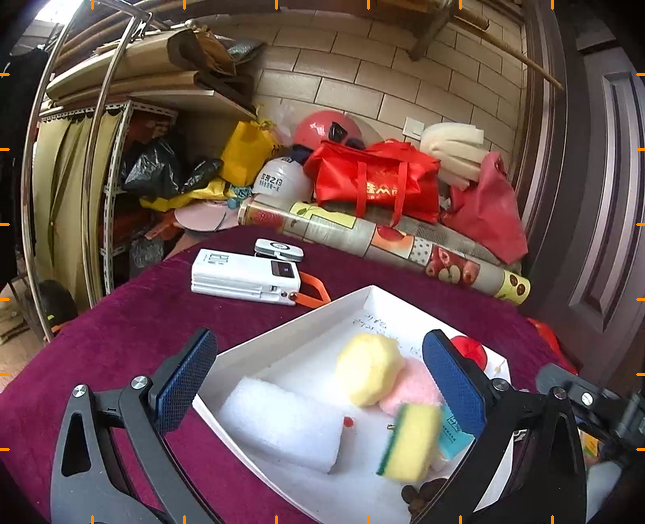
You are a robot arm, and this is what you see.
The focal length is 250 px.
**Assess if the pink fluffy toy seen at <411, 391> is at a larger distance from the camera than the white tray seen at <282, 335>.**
no

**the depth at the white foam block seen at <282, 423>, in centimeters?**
around 14.7 centimetres

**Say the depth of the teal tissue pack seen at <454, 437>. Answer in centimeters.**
around 14.5 centimetres

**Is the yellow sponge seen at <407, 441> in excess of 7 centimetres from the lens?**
yes

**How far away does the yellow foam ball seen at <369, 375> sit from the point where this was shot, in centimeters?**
around 18.7 centimetres

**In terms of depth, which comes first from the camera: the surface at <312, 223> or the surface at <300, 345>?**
the surface at <300, 345>

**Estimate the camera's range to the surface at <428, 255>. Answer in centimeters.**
around 59.4 centimetres

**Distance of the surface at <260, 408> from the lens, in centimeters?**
around 15.4 centimetres

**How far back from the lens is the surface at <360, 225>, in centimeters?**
around 60.9 centimetres

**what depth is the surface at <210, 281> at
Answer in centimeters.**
around 29.7 centimetres

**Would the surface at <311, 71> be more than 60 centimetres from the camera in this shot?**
yes

